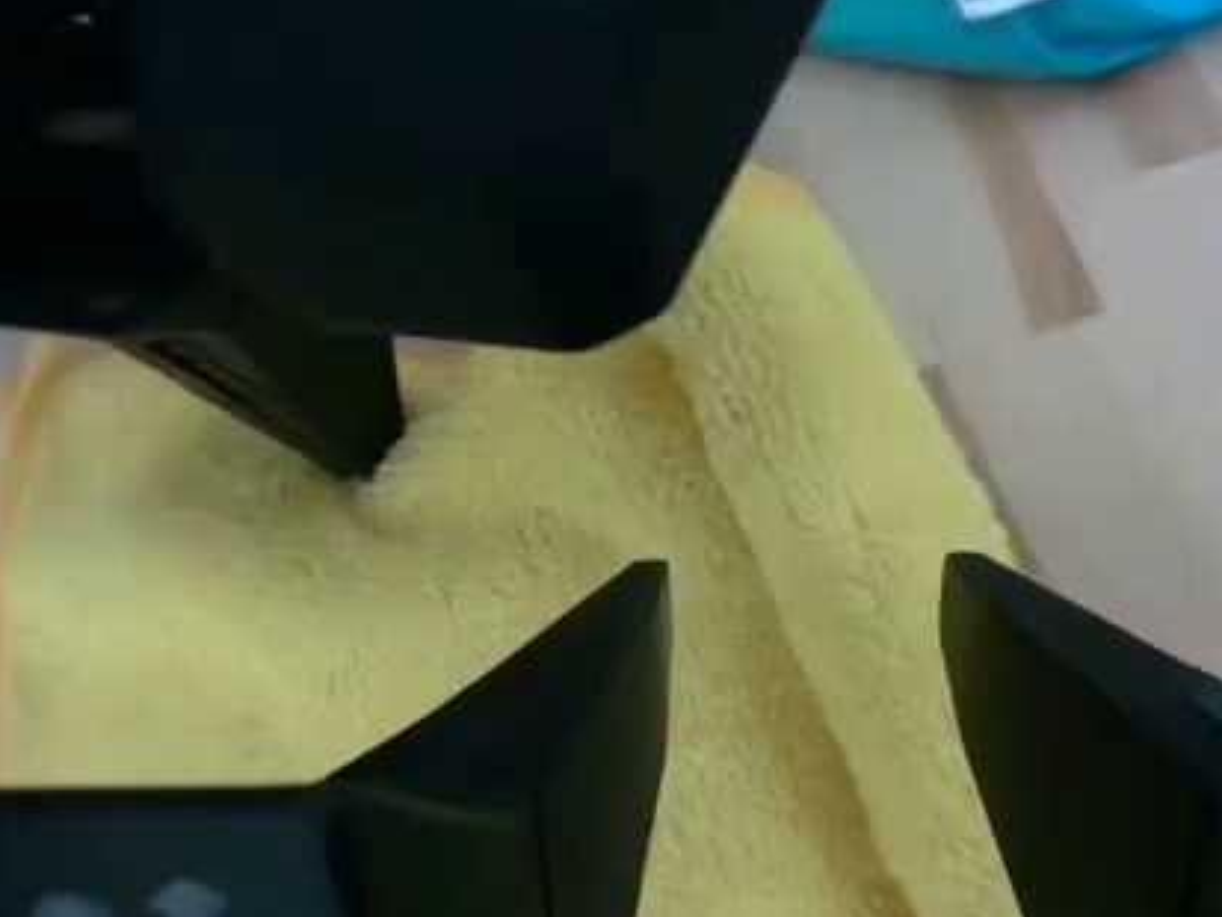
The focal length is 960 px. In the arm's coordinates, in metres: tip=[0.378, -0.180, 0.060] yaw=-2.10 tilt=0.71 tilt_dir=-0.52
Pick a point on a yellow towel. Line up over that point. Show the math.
Yellow towel: at (241, 610)
Spot straight below the gripper: (780, 651)
Error right in the picture ≈ -0.089 m
Error up in the picture ≈ 0.007 m
Picture right, in the arm's axes = (cos(yaw), sin(yaw)) = (cos(-2.10), sin(-2.10)) = (-0.505, -0.863)
Picture up, in the arm's axes = (-sin(yaw), cos(yaw)) = (0.863, -0.505)
Move = error right · picture right + error up · picture up = -0.089 · (-0.505, -0.863) + 0.007 · (0.863, -0.505) = (0.051, 0.073) m
New position = tip + move = (0.378, -0.180) + (0.051, 0.073) = (0.429, -0.107) m
Length of the move = √(0.051² + 0.073²) = 0.089 m
Already lined up (within 0.02 m)? 0.089 ≥ 0.02, so no
